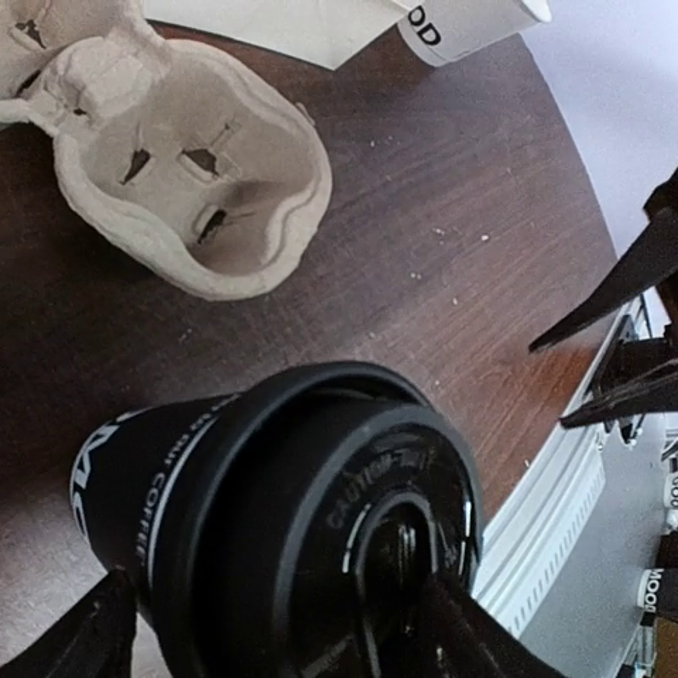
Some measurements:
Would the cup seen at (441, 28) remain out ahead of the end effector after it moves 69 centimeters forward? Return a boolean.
false
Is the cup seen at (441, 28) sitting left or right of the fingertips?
Should be right.
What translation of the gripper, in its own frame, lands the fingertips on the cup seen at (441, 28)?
Shift 12.9 centimeters to the right, 19.7 centimeters up and 32.0 centimeters forward.
